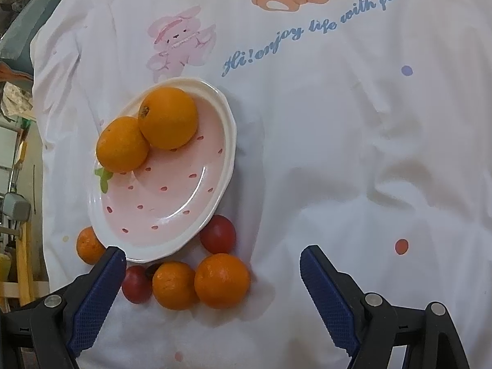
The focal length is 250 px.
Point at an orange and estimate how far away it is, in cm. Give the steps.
Location: (167, 113)
Edge pixels: (138, 122), (197, 113)
Apparent span = √((197 − 138)² + (122 − 113)²) = 60 px
True span ≈ 5.8 cm
Depth = focal length × true span ÷ apparent span = 250 × 5.8 ÷ 60 = 24.2 cm
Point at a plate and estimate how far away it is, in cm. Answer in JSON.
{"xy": [151, 209], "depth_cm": 25.9}
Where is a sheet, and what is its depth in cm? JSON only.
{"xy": [389, 104], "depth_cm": 15.5}
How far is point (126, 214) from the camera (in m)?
0.270
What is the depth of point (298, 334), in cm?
14.1
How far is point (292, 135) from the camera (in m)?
0.190
